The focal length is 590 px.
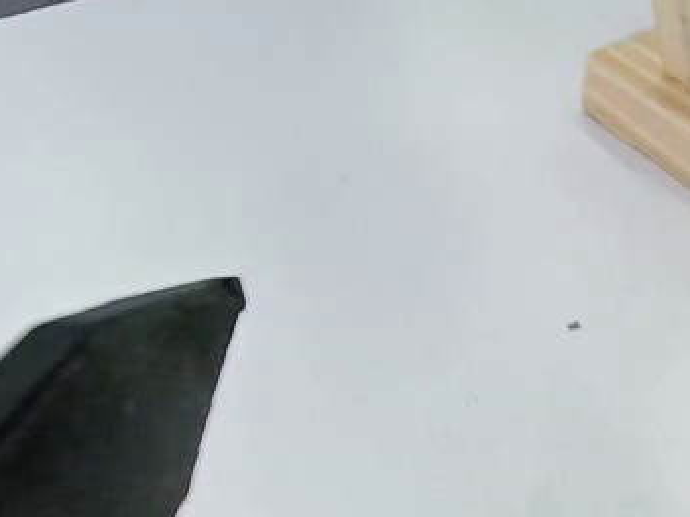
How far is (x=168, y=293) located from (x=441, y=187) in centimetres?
18.5

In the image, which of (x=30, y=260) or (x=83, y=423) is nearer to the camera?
(x=83, y=423)

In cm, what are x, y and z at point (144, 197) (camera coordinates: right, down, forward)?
(-9.2, -2.9, 30.2)

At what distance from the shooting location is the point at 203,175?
305 mm

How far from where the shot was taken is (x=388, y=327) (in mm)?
213

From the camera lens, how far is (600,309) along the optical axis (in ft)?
0.642

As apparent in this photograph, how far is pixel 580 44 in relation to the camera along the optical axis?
12.40 inches

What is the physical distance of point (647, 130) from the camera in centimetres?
23.1

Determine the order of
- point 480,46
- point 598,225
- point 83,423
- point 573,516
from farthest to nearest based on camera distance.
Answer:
point 480,46, point 598,225, point 573,516, point 83,423

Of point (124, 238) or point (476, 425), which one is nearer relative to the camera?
point (476, 425)

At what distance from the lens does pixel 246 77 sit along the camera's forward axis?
361mm

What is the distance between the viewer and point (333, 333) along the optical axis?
0.217m

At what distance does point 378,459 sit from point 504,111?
0.608 ft

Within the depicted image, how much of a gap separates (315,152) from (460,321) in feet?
0.422

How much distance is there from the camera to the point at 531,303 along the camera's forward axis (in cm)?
20.4

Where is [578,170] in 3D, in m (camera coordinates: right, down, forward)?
(0.101, -0.039, 0.246)

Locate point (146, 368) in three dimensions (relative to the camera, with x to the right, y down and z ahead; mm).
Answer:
(-24, 14, 80)

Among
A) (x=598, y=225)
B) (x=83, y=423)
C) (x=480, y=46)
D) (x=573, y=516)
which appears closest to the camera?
(x=83, y=423)

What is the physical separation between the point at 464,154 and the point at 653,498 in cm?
16.8

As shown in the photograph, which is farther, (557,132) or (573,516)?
(557,132)

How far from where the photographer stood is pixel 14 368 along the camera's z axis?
69mm

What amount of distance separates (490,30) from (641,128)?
14.2 cm
